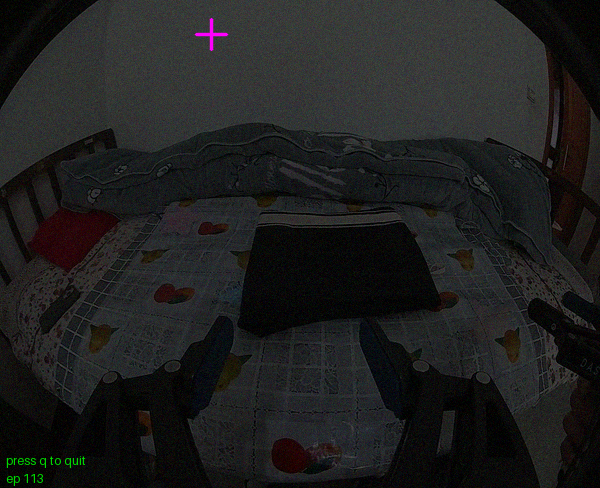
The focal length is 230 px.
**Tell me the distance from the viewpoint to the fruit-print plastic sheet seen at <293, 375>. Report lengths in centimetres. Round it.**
about 27 centimeters

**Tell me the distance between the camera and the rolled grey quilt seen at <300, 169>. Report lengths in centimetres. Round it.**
about 57 centimeters

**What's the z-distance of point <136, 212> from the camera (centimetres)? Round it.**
about 62 centimeters

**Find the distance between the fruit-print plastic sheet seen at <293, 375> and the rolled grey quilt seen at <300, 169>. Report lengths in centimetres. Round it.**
about 49 centimeters

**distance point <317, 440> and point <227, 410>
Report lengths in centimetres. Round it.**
about 11 centimeters

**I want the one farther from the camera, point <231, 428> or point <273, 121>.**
point <273, 121>

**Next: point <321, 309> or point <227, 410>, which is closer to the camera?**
point <227, 410>

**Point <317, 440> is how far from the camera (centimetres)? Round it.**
about 20 centimeters

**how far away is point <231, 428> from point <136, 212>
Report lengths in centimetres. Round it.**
about 70 centimeters

